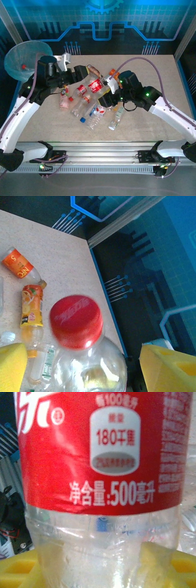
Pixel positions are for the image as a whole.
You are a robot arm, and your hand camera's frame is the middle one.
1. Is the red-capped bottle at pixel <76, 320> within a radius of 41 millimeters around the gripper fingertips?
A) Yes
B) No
A
